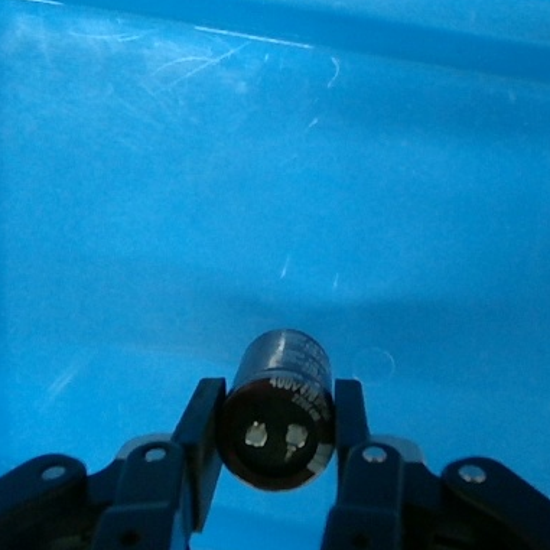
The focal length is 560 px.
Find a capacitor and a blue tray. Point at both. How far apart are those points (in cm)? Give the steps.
Capacitor: at (275, 438), depth ~ 13.8 cm
Blue tray: at (143, 146), depth ~ 19.1 cm
Difference in the image plane ~ 9.3 cm
Depth difference = 19.1 - 13.8 = 5.3 cm
Straight-line distance = sqrt(difference in the image plane**2 + depth difference**2) = sqrt(9.3**2 + 5.3**2) = 10.7 cm
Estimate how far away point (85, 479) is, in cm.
11.3
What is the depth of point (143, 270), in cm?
20.6
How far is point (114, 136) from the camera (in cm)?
19.1
